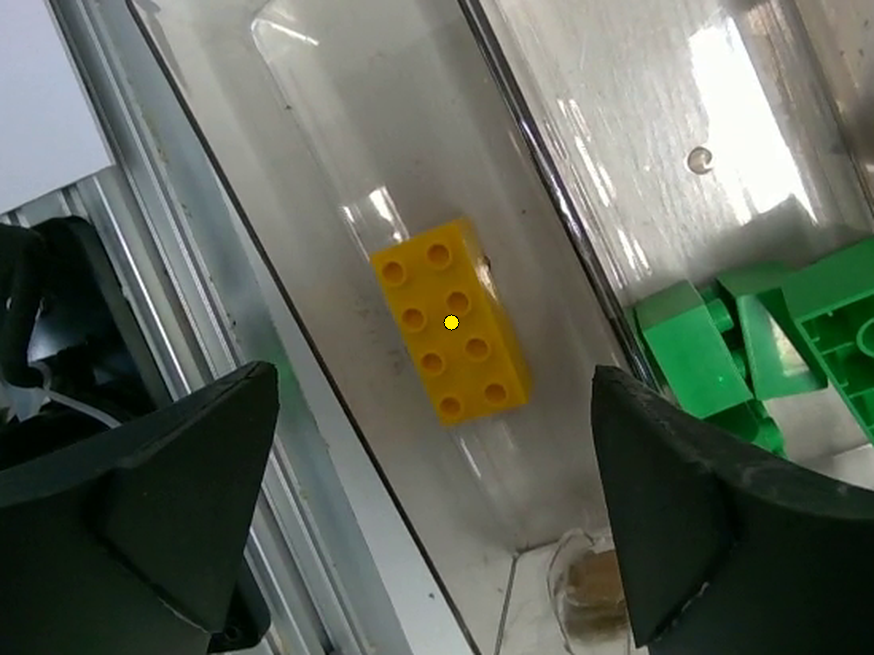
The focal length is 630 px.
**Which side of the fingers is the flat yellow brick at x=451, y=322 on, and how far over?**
right 0.5 cm

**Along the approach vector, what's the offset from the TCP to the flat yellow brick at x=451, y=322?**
approx. 4.2 cm

